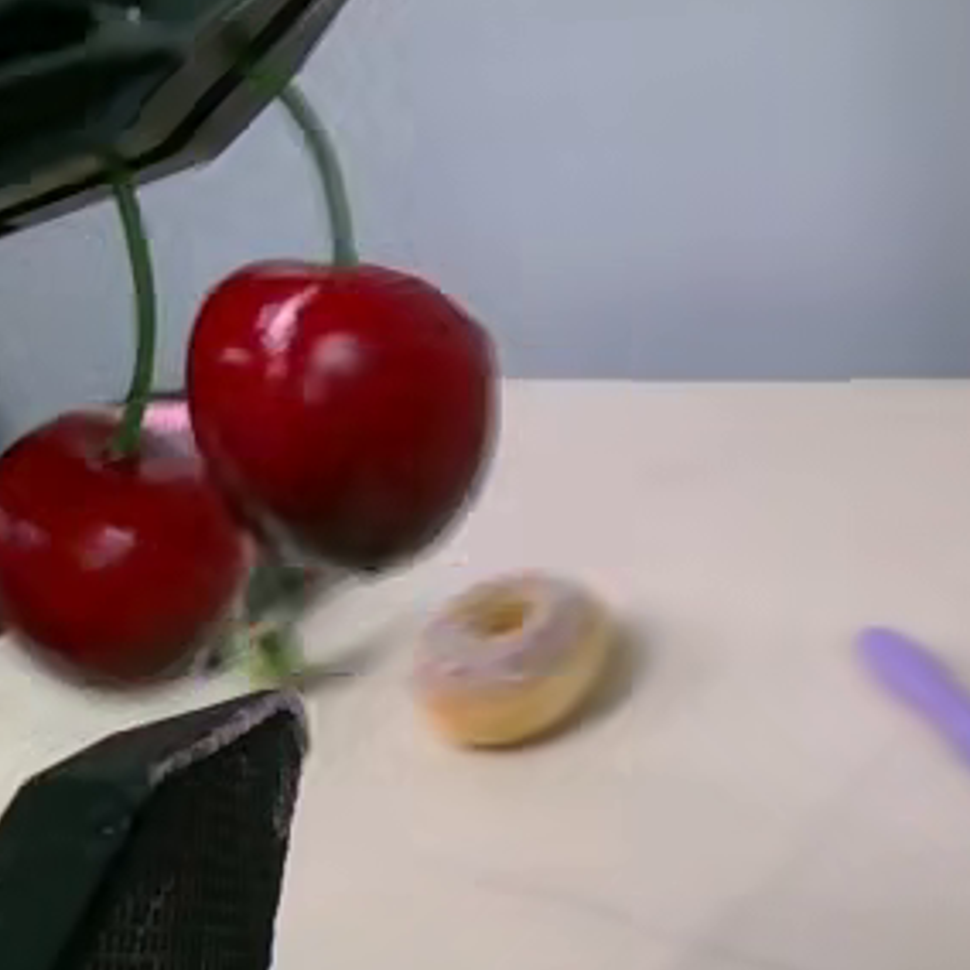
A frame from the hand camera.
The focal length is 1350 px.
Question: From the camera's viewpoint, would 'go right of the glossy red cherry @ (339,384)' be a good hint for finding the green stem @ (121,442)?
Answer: no

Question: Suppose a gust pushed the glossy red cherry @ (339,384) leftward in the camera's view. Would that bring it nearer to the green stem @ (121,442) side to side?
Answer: yes

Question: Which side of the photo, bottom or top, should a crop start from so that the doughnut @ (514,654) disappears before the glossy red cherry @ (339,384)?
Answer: bottom

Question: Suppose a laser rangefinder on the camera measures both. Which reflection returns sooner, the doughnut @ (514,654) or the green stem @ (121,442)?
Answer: the green stem

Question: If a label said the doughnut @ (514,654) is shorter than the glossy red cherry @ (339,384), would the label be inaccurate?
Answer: yes

